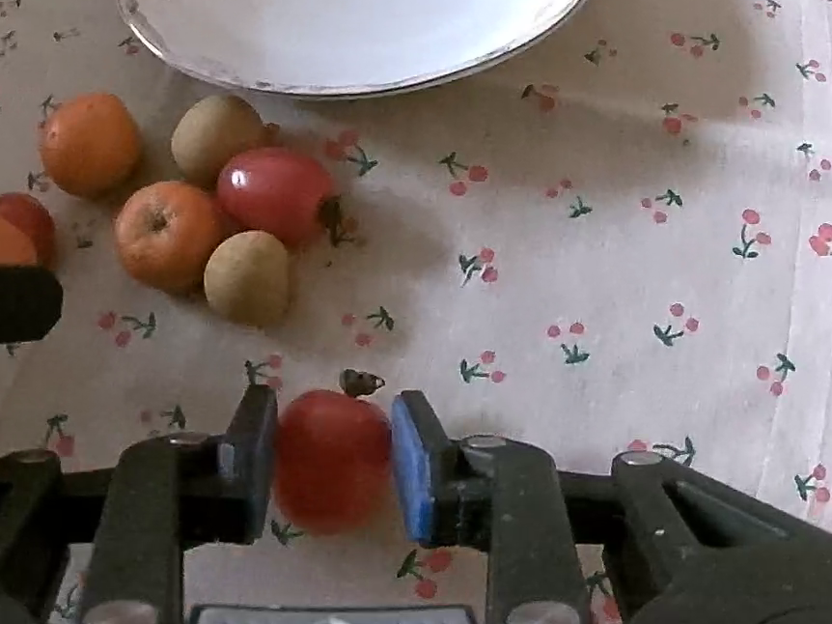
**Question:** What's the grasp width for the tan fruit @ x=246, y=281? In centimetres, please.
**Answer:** 2.4 centimetres.

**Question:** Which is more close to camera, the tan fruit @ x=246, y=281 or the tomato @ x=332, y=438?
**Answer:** The tomato.

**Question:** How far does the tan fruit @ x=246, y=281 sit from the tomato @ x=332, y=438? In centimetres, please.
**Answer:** 7.3 centimetres.

